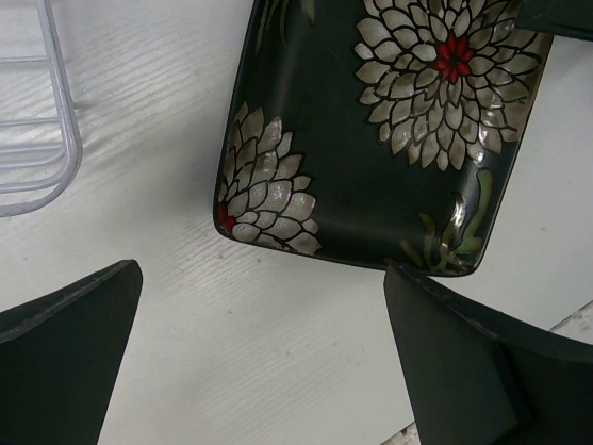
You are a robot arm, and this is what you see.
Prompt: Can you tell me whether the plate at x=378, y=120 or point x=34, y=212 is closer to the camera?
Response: Closer: point x=34, y=212

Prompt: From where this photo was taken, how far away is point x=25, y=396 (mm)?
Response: Maybe 80mm.

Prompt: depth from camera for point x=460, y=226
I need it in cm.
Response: 29.5cm.

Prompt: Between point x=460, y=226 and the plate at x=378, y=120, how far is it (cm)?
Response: Roughly 9.6cm in a straight line.

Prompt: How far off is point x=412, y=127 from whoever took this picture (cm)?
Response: Roughly 27.6cm from the viewpoint.

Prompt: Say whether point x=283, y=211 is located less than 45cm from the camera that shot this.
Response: Yes

